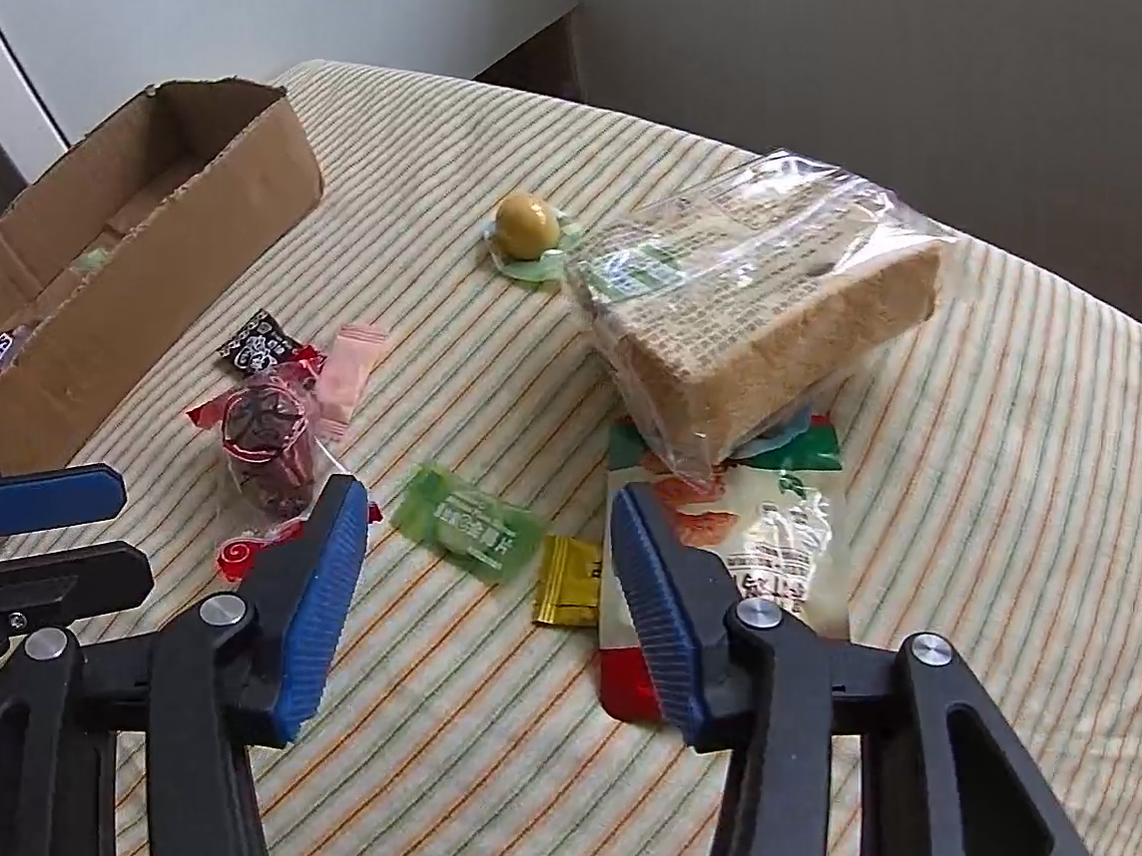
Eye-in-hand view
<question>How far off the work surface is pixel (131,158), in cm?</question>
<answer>2.8cm.</answer>
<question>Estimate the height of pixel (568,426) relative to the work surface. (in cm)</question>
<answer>0.0cm.</answer>
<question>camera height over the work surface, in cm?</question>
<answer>17.6cm.</answer>
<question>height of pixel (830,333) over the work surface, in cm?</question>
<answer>4.3cm.</answer>
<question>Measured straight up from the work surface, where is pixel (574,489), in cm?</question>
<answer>0.0cm.</answer>
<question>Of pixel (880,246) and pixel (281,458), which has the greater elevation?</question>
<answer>Pixel (880,246).</answer>
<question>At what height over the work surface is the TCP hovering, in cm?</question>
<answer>5.5cm.</answer>
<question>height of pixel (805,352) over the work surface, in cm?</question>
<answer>4.2cm.</answer>
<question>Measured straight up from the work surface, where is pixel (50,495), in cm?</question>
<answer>5.7cm.</answer>
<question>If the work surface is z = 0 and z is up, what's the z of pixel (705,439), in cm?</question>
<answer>3.8cm.</answer>
